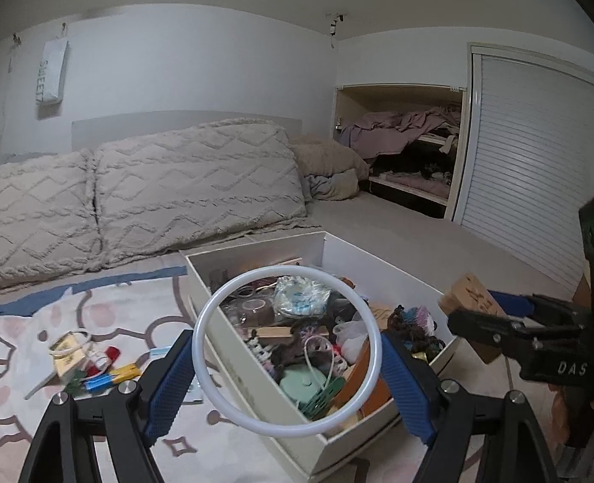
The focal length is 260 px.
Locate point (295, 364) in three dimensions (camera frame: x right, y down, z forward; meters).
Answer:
(-0.001, 0.122, 0.239)

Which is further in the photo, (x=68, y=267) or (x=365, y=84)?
(x=365, y=84)

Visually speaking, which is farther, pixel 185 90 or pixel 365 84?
pixel 365 84

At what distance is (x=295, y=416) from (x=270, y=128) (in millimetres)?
903

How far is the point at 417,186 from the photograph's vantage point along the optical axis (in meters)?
1.18

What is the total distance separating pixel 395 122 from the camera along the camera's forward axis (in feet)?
3.94

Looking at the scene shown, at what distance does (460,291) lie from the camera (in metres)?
0.15

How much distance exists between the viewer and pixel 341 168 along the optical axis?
1190 millimetres

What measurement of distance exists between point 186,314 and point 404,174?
4.073ft

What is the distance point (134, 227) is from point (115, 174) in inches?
7.15

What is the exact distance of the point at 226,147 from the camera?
76.9 cm

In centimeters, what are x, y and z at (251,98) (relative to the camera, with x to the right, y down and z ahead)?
(-21.7, -72.5, 116.1)

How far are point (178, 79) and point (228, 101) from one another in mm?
278

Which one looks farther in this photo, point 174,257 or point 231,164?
point 231,164

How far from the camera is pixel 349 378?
0.678ft

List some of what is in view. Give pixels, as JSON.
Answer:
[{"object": "smooth white plastic ring", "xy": [287, 358]}]

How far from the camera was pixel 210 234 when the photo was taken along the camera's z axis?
679mm

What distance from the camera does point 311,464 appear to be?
0.14m
